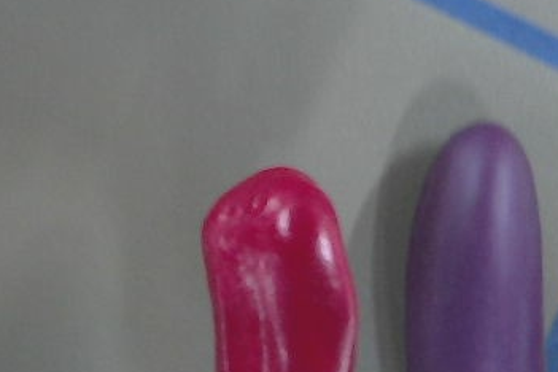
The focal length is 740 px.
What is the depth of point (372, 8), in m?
0.237
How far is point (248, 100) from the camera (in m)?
0.234
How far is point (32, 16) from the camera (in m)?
0.233
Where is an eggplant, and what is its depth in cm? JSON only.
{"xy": [472, 279], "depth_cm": 21.4}
